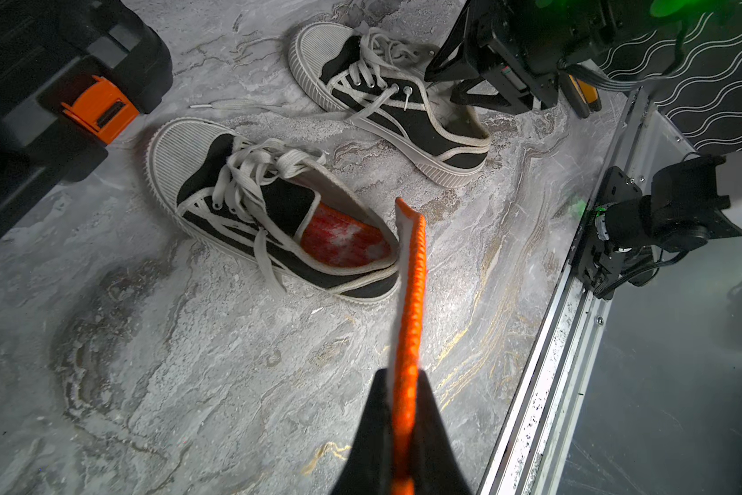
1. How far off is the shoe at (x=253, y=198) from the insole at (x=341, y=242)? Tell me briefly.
Looks like 3.2 in.
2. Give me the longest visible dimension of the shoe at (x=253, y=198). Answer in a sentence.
I'd say 9.1 in.
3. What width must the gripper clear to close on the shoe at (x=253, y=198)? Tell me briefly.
Close to 4.0 in.
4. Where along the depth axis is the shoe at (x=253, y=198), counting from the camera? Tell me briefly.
About 8.8 in.
